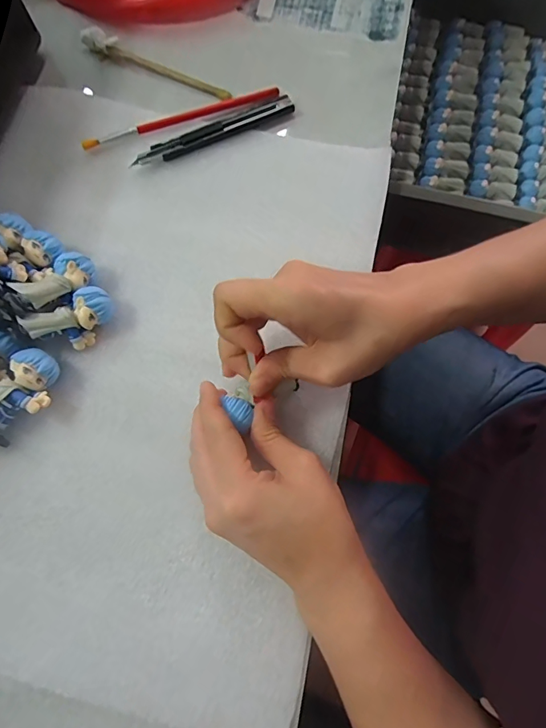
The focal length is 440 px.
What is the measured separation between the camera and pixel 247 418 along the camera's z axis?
25.5 cm

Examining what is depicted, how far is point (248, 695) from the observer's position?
0.241 m

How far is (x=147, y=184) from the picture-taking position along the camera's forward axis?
0.337m

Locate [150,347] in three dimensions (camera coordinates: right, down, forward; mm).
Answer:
(-86, -11, 305)

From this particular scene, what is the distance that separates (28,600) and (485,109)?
74.5 centimetres

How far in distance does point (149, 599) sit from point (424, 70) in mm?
728

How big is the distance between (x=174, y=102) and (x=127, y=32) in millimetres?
94

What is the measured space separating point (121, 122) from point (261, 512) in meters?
0.330

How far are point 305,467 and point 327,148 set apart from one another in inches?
10.26

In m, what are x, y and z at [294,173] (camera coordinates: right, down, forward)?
(0.017, -0.152, 0.347)

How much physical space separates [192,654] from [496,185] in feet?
2.000

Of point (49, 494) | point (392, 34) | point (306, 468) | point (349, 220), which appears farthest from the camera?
point (392, 34)

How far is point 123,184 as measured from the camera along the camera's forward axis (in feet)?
1.107

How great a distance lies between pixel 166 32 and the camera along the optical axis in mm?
396

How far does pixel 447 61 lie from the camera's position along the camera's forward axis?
0.636m

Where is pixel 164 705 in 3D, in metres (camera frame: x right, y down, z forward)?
(-0.059, 0.187, 0.238)

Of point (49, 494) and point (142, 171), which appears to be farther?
point (142, 171)

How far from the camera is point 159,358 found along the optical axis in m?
0.302

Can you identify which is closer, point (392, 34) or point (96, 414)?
point (96, 414)

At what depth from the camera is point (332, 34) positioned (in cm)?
38.7

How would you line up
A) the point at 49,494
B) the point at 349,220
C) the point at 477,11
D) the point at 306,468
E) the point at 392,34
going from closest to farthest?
the point at 306,468 → the point at 49,494 → the point at 349,220 → the point at 392,34 → the point at 477,11

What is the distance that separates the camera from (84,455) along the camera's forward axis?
28.1cm
